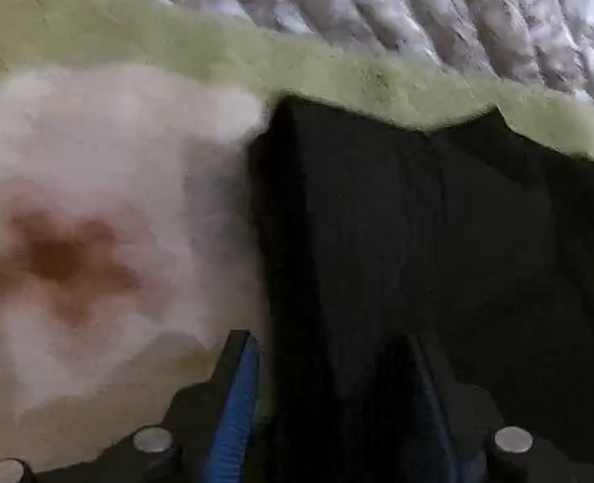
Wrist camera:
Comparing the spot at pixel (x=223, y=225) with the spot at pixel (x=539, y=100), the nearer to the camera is the spot at pixel (x=223, y=225).
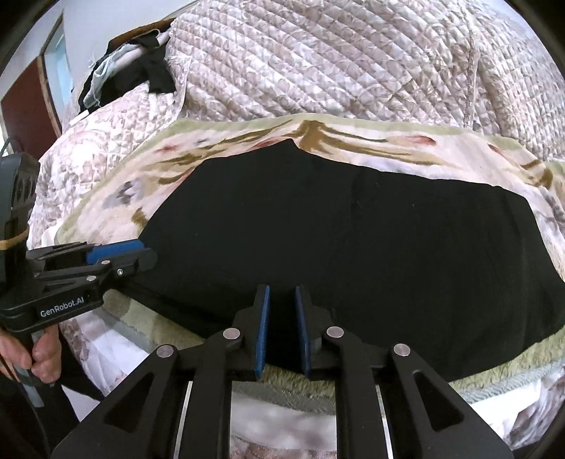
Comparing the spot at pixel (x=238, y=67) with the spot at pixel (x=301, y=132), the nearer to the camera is the spot at pixel (x=301, y=132).
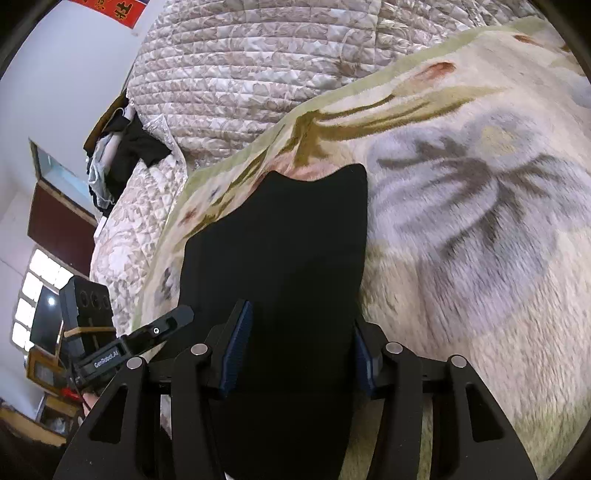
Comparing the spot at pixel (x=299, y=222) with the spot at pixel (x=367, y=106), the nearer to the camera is the spot at pixel (x=299, y=222).
